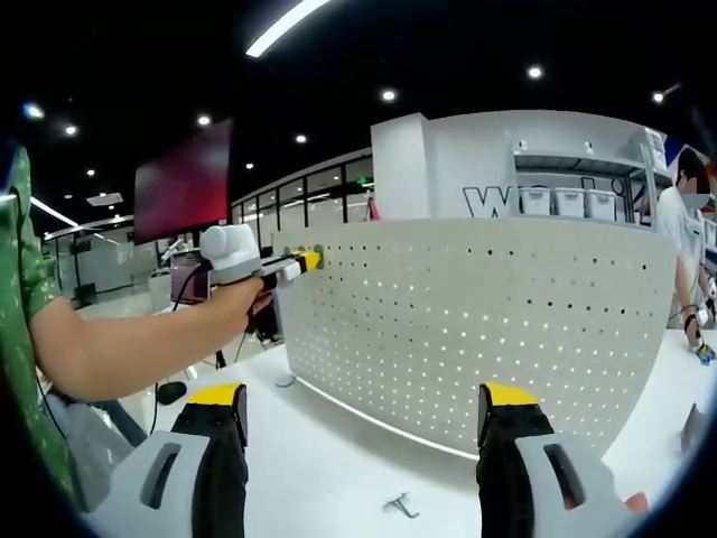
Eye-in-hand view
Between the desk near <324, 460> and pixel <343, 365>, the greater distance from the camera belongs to pixel <343, 365>.
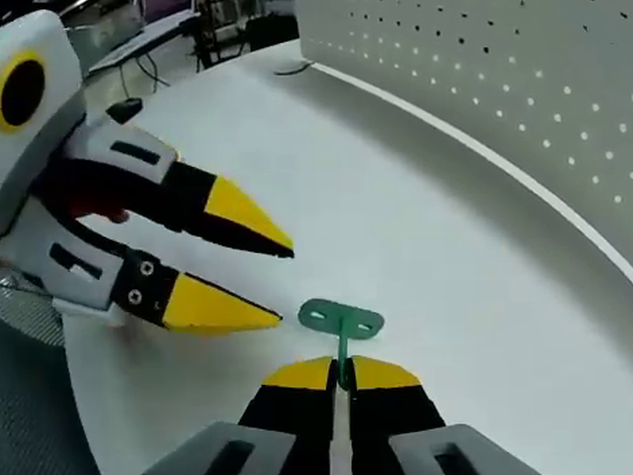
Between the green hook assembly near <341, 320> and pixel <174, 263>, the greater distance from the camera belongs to pixel <174, 263>.
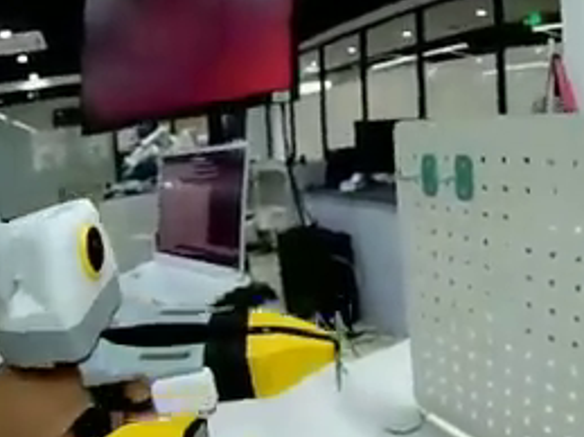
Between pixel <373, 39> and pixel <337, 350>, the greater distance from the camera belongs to pixel <373, 39>.
